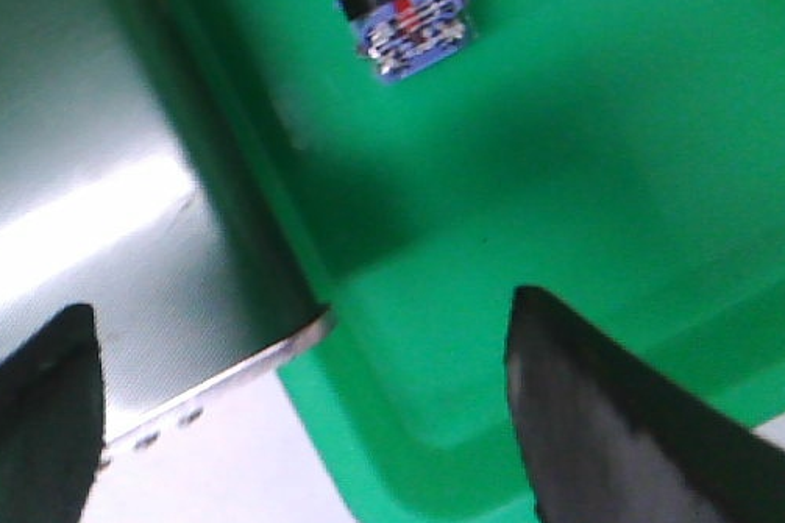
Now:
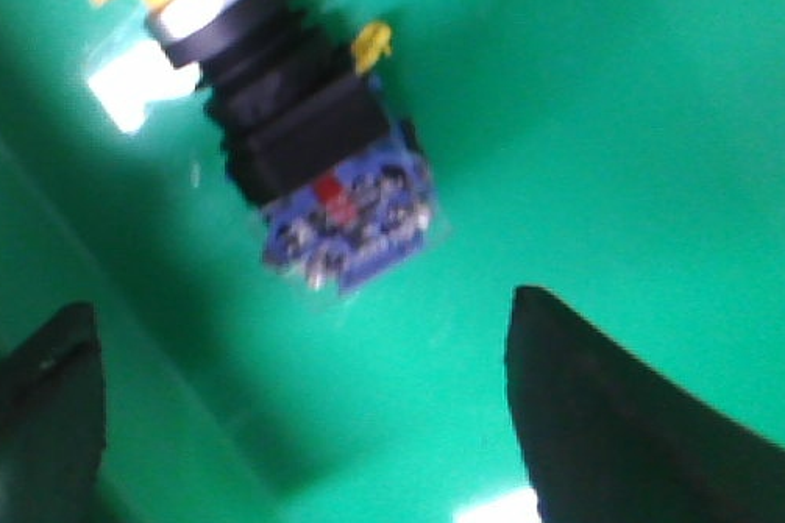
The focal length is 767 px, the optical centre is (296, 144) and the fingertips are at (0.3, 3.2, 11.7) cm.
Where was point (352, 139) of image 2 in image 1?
out of view
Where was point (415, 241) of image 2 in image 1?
[454, 46]
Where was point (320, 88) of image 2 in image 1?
out of view
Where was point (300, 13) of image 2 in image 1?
out of view
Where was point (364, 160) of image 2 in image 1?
out of view
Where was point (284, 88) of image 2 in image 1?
out of view
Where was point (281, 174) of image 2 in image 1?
out of view
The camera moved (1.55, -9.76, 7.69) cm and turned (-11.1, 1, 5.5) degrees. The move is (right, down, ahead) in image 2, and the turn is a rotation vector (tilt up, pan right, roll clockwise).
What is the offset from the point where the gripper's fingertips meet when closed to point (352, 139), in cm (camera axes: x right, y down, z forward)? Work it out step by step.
Match in image 1: out of view, so can't triangulate
Estimated depth ≈ 14.3 cm
Right of the camera = (x − centre x) × depth / focal length = (352 − 296) × 14.3 / 767 = 1.0 cm
Down from the camera = (y − centre y) × depth / focal length = (139 − 144) × 14.3 / 767 = -0.1 cm
From the fingertips = (right, down, depth) − fingertips = (1.0, -0.1, 14.3) − (0.3, 3.2, 11.7) = (0.7, -3.3, 2.6) cm
Between the fingers? no
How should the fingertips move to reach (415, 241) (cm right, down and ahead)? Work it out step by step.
Match in image 1: (454, 46)
Lens distortion: small
Corrected for the turn = (454, 46) rotated by (11.1, -1, -5.5) degrees = (429, -125)
Parallax in y = -125 − 241 = -366 px
Pixels from centre = -125 − 144 = -269 px
Depth = (focal length × move down − pixels from centre × move ahead) / parallax = (767 × (-9.76) − (-269) × 7.69) / (-366) = (-7485.92 − (-2068.61)) / (-366) = -5417.31 / (-366) = 14.8 cm
Right of the camera = (x − centre x) × depth / focal length = (415 − 296) × 14.8 / 767 = 2.3 cm
Down from the camera = (y − centre y) × depth / focal length = (241 − 144) × 14.8 / 767 = 1.9 cm
From the fingertips = (right, down, depth) − fingertips = (2.3, 1.9, 14.8) − (0.3, 3.2, 11.7) = (2.0, -1.3, 3.1) cm
Between the fingers? no
